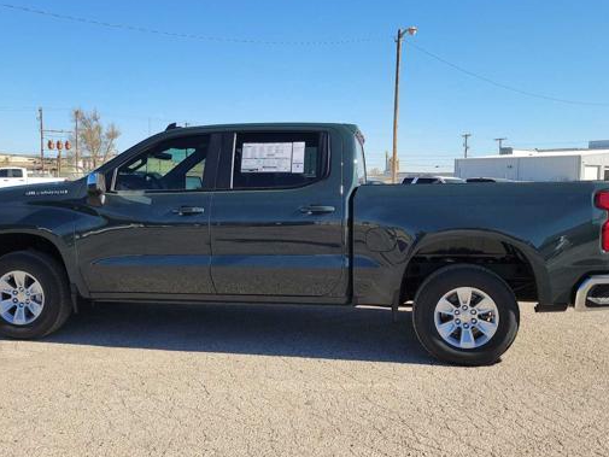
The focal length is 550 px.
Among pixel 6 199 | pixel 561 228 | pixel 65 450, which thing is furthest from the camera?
pixel 6 199

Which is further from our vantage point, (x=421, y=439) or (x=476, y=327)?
(x=476, y=327)

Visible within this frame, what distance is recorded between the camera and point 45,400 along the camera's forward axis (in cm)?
364

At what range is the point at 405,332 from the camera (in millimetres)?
5374

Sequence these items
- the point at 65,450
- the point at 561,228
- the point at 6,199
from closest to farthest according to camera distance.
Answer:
the point at 65,450 → the point at 561,228 → the point at 6,199

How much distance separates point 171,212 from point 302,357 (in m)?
1.68

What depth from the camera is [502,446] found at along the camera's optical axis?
3080mm

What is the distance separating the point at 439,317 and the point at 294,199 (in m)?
1.52

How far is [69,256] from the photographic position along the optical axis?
4894 millimetres

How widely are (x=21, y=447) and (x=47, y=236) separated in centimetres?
236

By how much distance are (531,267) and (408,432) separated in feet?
6.25

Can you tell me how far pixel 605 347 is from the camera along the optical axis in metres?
4.90

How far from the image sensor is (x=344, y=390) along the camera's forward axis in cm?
386

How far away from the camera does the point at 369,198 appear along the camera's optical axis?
4.50 m

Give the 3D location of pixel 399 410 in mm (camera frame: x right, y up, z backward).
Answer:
(614, -1177, -3536)

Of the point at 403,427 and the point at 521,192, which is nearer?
the point at 403,427

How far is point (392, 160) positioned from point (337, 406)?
26.1 meters

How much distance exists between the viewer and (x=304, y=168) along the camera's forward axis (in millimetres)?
4709

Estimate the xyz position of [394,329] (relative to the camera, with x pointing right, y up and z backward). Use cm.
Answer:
(90, -101, -544)

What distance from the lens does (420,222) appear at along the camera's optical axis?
4392mm

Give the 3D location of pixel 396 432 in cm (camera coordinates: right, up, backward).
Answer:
(54, -121, -324)

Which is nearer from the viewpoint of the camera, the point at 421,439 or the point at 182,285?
the point at 421,439

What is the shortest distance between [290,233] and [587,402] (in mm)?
2462
